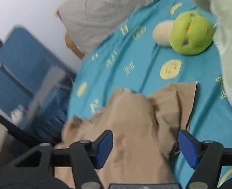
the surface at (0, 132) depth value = 75.5 centimetres
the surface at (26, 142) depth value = 86.6 centimetres
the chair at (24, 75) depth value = 133.9 centimetres
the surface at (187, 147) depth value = 10.7 centimetres
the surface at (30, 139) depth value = 87.7 centimetres
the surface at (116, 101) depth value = 46.8 centimetres
